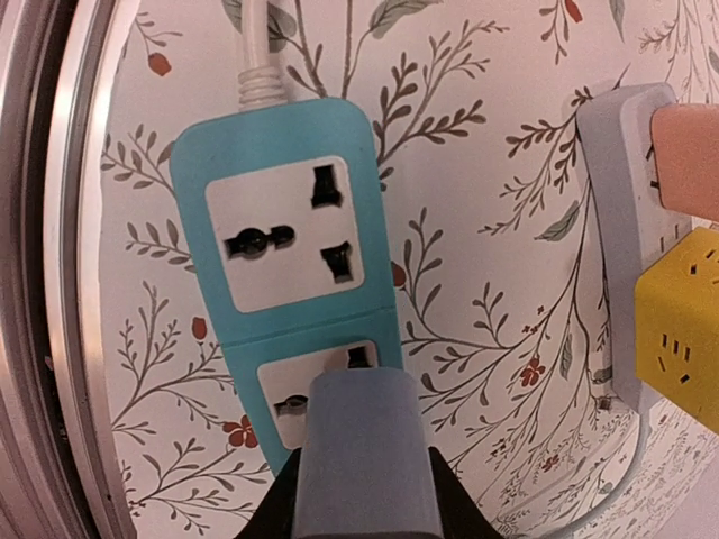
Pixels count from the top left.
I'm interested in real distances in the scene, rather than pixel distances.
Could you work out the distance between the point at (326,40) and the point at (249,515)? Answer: 20.4 cm.
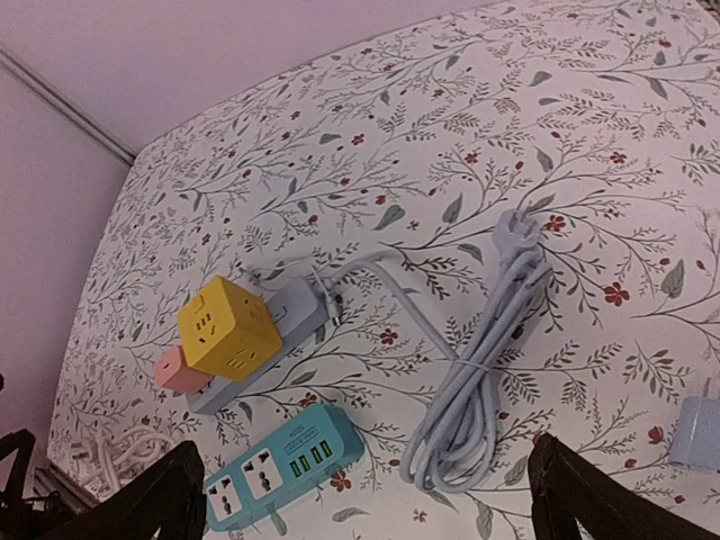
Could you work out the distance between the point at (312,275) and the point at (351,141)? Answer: 17.0 cm.
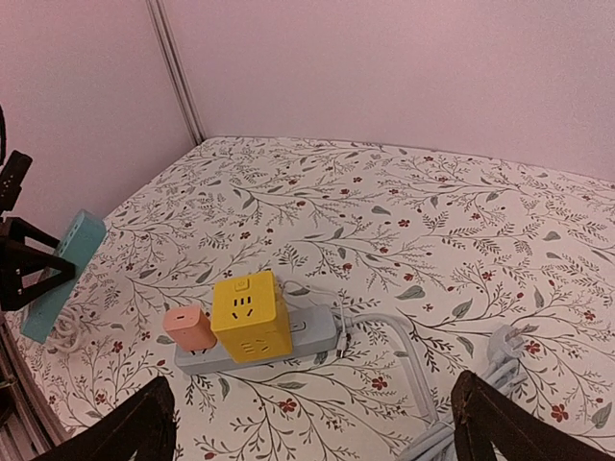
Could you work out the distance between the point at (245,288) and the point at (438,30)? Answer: 49.3 cm.
